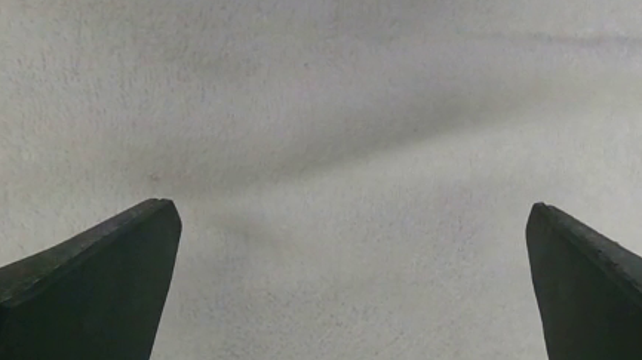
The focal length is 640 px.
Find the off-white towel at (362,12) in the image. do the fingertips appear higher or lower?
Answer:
lower
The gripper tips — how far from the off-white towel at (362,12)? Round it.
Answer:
approximately 10 centimeters
